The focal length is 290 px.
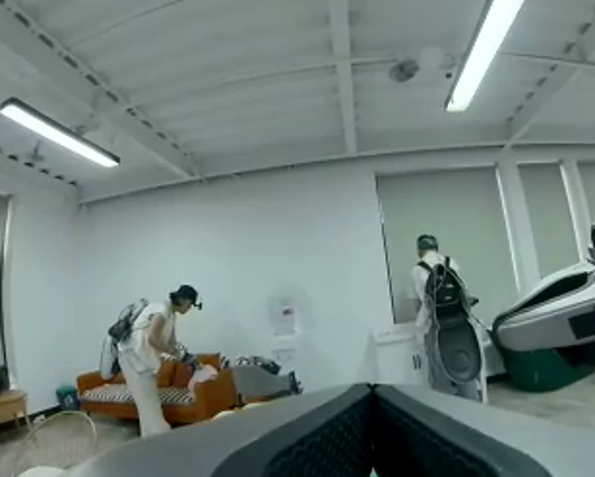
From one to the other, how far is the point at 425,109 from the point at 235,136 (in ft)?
6.71

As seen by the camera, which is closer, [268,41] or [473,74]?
[473,74]

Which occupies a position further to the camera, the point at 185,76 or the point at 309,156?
the point at 309,156

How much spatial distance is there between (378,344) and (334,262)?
1091 mm

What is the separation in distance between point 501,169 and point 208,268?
3896mm

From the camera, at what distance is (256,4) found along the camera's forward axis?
61.54 inches

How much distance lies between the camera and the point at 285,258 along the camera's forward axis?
3434mm

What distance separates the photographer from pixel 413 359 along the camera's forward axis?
2443mm

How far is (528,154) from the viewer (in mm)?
3012

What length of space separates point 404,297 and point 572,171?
9.866 ft

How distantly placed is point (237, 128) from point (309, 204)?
1.16 meters

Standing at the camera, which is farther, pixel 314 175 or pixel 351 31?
pixel 314 175

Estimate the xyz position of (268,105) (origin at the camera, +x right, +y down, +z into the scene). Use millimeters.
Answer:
(-306, -1223, 2650)

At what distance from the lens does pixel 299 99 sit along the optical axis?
8.463 ft

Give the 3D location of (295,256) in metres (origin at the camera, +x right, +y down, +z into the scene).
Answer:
(-0.027, 0.212, 3.416)

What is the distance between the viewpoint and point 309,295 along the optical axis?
130.12 inches

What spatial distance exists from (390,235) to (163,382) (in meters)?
3.19

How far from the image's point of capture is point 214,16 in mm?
1641

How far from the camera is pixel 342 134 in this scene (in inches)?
127.37

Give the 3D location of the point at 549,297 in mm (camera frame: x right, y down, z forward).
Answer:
(214, 53, 189)

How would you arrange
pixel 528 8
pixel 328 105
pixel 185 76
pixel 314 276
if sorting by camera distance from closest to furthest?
pixel 528 8 → pixel 185 76 → pixel 328 105 → pixel 314 276

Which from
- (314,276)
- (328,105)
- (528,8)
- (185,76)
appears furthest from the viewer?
(314,276)

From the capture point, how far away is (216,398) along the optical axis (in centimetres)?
279.4
